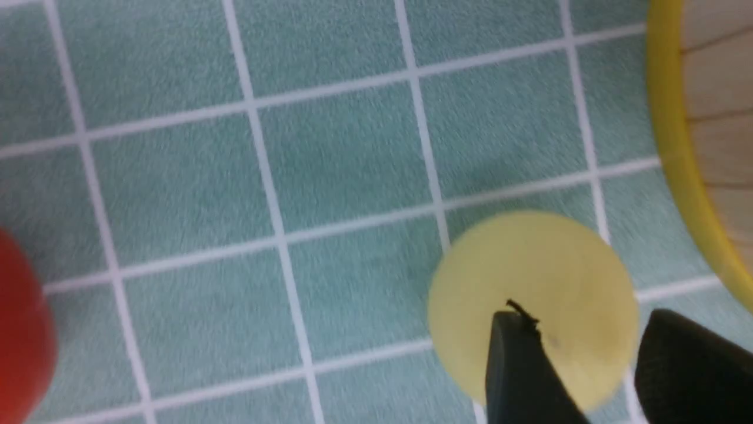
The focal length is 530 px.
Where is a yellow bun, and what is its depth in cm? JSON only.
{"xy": [529, 258], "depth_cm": 14.1}
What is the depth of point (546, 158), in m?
0.162
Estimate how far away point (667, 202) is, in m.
0.165
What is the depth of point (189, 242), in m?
0.155
